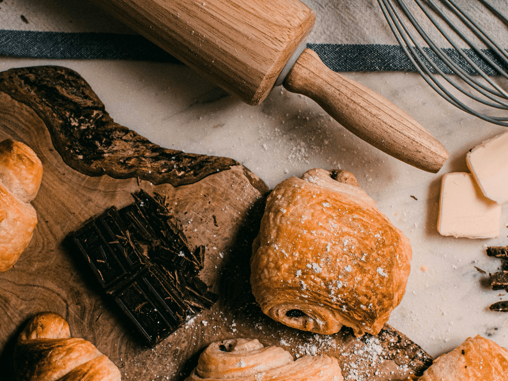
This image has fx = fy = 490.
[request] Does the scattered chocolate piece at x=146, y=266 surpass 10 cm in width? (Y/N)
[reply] N
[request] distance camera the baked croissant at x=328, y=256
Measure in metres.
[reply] approx. 0.254 m
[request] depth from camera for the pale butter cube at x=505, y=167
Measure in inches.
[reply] approx. 11.6 in
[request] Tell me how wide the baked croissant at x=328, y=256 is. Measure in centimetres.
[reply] approx. 8.0 cm
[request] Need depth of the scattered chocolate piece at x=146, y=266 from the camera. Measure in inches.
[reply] approx. 10.4 in
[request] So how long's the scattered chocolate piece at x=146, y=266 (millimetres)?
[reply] approx. 72 mm
